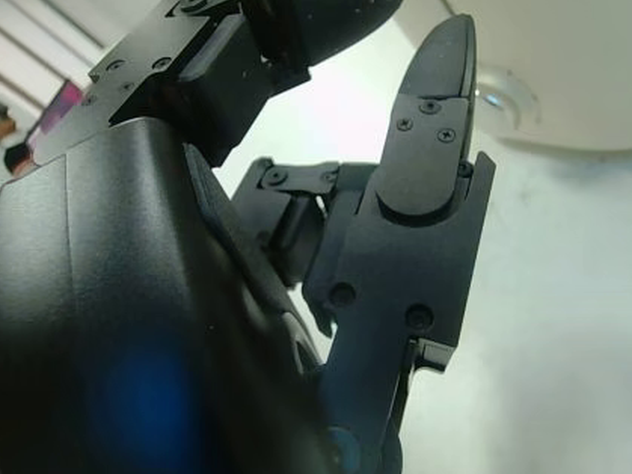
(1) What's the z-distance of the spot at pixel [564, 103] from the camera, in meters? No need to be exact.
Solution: Estimated at 0.17 m.
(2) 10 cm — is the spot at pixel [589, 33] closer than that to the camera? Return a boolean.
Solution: false
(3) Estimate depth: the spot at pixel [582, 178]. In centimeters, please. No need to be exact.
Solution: Estimated at 19 cm.
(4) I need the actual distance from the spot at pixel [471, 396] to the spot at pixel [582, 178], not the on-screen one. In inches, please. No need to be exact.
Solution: The distance is about 4 in.
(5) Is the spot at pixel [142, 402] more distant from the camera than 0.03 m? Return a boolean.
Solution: true
